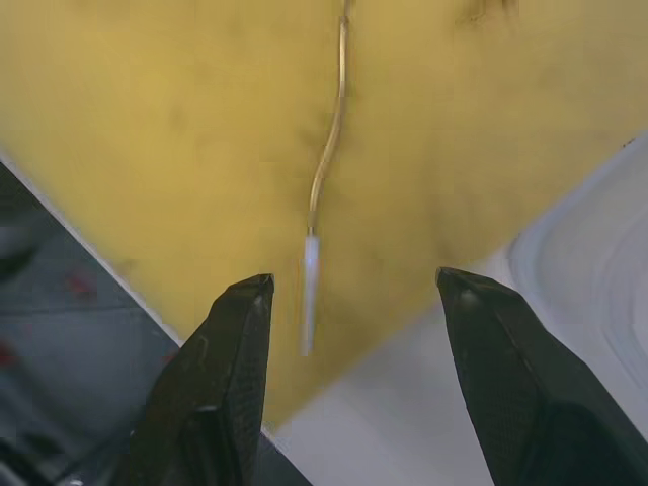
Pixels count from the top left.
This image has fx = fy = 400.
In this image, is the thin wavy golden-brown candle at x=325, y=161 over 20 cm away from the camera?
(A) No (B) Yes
(A)
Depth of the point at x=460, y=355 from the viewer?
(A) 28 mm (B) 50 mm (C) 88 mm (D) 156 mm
(C)
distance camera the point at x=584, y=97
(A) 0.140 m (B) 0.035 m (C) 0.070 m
(A)
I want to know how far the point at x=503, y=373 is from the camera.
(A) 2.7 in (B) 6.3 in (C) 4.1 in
(A)
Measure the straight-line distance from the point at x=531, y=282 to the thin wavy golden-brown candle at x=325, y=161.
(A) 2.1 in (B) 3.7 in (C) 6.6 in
(B)
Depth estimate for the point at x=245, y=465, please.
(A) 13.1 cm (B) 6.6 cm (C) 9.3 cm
(B)
